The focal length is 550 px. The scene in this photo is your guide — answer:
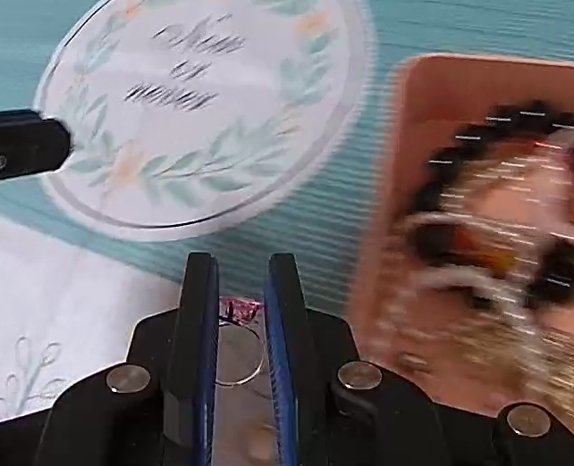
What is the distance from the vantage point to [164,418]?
0.079 m

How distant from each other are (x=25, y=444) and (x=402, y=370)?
15.7 cm

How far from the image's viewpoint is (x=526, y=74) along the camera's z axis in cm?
19.8

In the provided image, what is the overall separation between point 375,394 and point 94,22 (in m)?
0.329

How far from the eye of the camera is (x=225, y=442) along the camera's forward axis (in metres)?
0.214

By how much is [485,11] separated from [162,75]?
7.27 inches

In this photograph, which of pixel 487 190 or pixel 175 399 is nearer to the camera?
pixel 175 399

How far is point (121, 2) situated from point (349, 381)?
0.327 metres

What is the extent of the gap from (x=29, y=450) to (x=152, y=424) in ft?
0.064

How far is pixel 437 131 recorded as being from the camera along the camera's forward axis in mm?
224

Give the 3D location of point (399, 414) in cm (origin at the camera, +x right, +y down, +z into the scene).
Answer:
(1.7, 2.7, 7.7)

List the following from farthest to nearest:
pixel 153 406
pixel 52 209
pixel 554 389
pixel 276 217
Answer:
pixel 52 209, pixel 276 217, pixel 554 389, pixel 153 406

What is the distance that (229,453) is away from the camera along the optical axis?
212 mm

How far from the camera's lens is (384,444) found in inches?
2.80

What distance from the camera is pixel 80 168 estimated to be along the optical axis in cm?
28.5

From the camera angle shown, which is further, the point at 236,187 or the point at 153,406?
the point at 236,187

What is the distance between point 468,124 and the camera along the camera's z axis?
21.6 centimetres

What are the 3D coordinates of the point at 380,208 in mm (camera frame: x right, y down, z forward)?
(32, -8, 186)

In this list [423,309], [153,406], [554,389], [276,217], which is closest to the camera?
[153,406]

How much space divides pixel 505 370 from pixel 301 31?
0.201 meters

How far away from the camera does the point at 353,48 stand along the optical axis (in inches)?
10.68

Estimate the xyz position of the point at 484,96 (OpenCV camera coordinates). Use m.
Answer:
(0.084, -0.054, 0.214)

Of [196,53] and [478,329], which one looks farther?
[196,53]
